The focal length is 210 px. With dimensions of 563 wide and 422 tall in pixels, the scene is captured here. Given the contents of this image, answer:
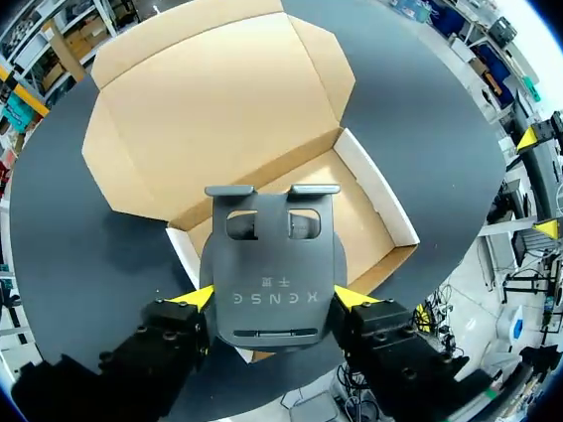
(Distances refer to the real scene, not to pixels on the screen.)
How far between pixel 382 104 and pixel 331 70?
0.133 meters

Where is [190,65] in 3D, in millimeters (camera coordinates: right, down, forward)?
(-72, -118, 127)

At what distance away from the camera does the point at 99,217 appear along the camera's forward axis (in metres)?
0.194

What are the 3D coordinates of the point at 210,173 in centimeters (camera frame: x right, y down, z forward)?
(-5.9, -3.1, 16.4)

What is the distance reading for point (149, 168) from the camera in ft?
0.462

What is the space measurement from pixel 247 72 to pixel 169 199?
12.4 centimetres

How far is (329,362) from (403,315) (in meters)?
0.179

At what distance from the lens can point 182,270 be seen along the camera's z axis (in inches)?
7.60

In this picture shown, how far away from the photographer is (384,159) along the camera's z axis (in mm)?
234

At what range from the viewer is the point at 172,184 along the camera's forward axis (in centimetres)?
15.4

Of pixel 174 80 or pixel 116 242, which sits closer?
pixel 174 80

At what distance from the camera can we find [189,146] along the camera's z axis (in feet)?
0.489

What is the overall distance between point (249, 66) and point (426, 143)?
26.5cm

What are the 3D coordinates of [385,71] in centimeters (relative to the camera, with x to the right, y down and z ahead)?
(18.3, -24.1, 27.2)

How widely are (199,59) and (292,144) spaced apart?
0.113 m

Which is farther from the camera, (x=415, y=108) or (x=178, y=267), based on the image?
(x=415, y=108)

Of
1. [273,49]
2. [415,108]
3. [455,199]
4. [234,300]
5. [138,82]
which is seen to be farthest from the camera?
[415,108]

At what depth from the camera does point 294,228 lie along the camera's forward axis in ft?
0.316

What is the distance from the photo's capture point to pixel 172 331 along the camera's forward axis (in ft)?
0.197

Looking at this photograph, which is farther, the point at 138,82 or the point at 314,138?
the point at 314,138

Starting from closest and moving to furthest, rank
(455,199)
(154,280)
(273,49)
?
(273,49), (154,280), (455,199)

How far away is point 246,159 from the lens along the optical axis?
0.172 m

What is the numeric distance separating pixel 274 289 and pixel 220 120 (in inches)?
5.22
